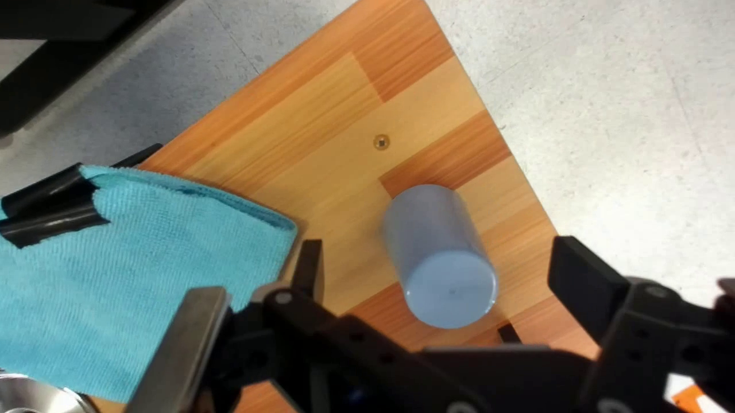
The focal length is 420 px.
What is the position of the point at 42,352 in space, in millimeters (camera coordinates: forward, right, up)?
(249, -191, -86)

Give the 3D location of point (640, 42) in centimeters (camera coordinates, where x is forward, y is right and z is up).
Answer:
(76.8, 49.8, 30.2)

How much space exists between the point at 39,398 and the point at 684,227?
1.086 metres

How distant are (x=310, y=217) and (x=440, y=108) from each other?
92 mm

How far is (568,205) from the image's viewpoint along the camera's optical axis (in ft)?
2.872

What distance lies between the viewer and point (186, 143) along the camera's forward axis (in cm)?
22.5

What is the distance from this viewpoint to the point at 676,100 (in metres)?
0.802

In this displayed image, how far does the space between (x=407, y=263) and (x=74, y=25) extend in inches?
27.09

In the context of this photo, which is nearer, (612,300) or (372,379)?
(372,379)

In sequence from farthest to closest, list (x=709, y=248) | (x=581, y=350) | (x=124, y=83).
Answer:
(x=709, y=248), (x=124, y=83), (x=581, y=350)

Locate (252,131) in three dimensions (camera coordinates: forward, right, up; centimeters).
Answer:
(22.2, -6.0, 4.0)

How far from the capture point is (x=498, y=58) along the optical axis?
775 mm

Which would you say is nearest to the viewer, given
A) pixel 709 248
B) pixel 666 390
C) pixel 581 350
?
pixel 666 390

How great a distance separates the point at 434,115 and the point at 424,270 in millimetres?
90

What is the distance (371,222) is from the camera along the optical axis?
23.8 cm

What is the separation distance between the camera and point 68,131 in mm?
828

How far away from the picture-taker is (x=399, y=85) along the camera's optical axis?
215 millimetres

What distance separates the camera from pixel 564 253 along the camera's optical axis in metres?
0.151

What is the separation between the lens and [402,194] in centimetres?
23.0

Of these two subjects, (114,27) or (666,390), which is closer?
(666,390)

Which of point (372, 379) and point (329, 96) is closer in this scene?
point (372, 379)

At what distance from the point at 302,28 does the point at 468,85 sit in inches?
25.51

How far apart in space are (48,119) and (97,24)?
280 mm
